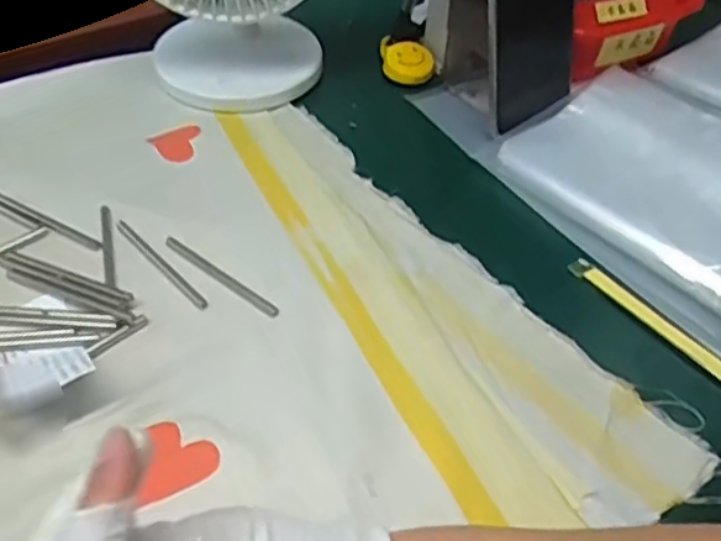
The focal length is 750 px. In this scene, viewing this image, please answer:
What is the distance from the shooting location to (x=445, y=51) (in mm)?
600

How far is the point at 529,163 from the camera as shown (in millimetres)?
523

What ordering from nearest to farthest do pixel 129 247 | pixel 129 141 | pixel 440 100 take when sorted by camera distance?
pixel 129 247 → pixel 129 141 → pixel 440 100

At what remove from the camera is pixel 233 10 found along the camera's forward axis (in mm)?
531

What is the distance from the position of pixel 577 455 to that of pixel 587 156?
22.4 cm

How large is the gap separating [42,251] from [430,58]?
1.095 feet

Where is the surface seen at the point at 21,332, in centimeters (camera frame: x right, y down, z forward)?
(-18.9, 3.5, 41.7)

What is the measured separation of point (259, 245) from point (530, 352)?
18.0cm

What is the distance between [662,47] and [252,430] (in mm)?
479

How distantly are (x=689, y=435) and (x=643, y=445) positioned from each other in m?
0.026

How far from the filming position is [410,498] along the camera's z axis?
0.360 metres

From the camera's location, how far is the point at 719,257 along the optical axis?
45.5cm

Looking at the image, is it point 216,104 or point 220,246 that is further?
point 216,104

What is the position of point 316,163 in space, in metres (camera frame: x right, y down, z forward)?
(-0.031, -0.076, 0.535)

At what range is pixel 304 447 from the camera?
14.68 inches

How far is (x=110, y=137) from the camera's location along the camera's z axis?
1.755ft

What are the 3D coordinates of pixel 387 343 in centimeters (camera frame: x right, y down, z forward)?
(1.6, 4.3, 43.7)

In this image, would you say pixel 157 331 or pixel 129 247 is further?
pixel 129 247

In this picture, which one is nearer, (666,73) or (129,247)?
(129,247)

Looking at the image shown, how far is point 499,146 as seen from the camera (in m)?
0.539

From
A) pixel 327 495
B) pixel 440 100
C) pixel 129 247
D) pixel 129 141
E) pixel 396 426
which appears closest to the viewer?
pixel 327 495

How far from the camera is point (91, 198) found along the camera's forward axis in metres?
0.496

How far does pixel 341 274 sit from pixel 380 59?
0.240m
